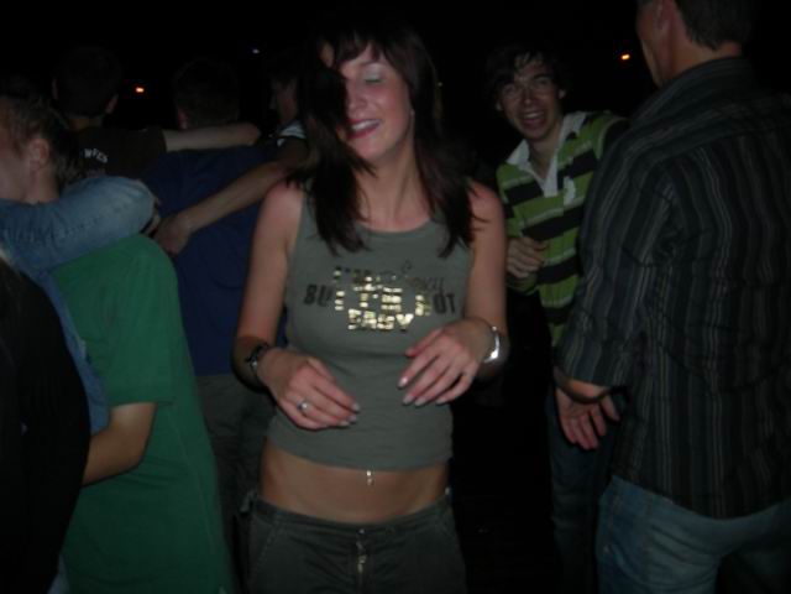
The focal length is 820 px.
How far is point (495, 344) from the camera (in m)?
1.164
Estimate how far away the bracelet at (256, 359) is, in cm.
117.0
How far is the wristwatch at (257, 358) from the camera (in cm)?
117.0
